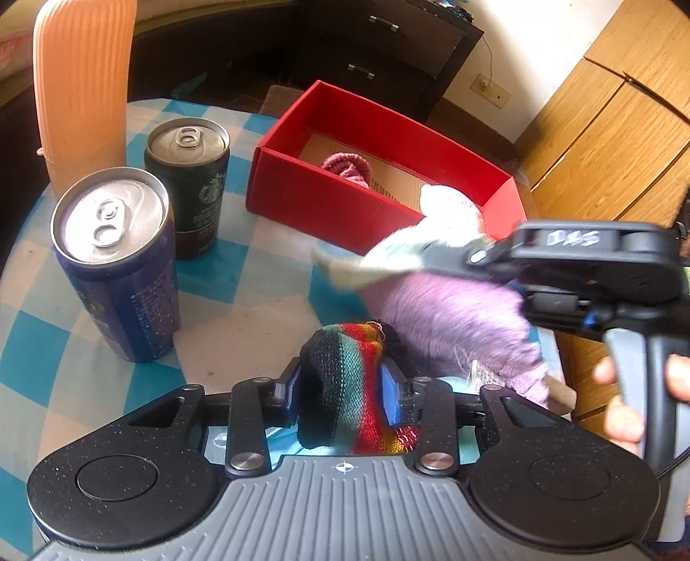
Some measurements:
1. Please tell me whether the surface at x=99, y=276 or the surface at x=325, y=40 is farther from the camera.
the surface at x=325, y=40
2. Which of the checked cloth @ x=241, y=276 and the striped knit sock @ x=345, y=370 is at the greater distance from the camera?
the checked cloth
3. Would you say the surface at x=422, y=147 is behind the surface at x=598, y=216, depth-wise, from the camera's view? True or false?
false
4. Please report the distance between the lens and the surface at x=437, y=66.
77.7 cm
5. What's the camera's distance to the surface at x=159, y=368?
17.9 cm
